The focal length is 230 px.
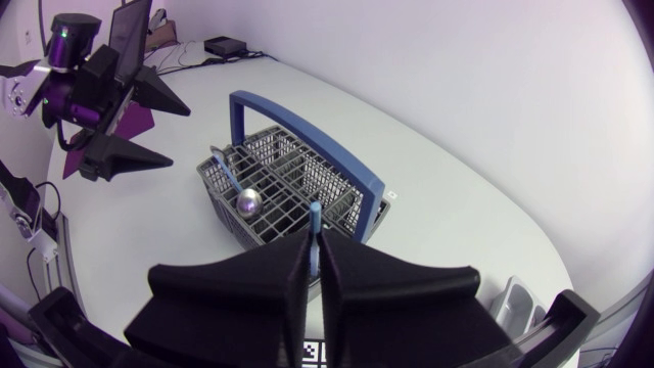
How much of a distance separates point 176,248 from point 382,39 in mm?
693

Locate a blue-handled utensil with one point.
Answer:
[314, 217]

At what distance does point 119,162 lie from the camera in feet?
0.557

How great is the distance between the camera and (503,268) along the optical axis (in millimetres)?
336

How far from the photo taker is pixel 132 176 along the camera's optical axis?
0.398 meters

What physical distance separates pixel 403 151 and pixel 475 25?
0.377 metres

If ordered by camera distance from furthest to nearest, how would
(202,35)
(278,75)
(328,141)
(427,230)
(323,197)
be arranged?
(202,35) → (278,75) → (427,230) → (323,197) → (328,141)

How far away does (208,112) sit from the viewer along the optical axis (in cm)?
58.0

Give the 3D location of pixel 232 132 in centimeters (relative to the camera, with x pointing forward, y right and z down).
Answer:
(30.2, -11.7, -5.5)

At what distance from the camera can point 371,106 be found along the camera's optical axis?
2.249 ft

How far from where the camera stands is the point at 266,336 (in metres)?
0.035

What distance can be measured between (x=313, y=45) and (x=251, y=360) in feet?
2.806

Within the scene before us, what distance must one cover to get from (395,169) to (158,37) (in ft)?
7.202

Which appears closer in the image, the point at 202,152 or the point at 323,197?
the point at 323,197

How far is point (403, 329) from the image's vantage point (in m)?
0.036

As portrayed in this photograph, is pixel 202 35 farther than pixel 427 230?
Yes

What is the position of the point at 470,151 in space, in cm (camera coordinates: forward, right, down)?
(53.9, 42.0, -5.6)

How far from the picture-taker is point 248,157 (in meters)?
0.306
